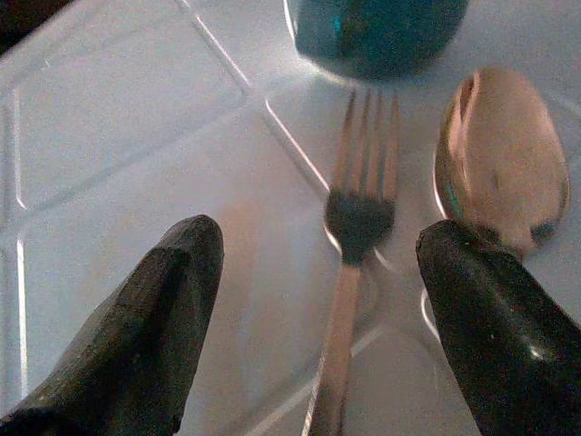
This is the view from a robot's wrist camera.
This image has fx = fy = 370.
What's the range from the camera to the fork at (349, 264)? 10.6cm
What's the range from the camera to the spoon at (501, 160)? 10.6cm
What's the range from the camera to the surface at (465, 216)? 10.4cm
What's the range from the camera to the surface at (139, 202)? 12.8cm
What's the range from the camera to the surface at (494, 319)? 6.6cm
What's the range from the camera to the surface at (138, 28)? 20.7cm
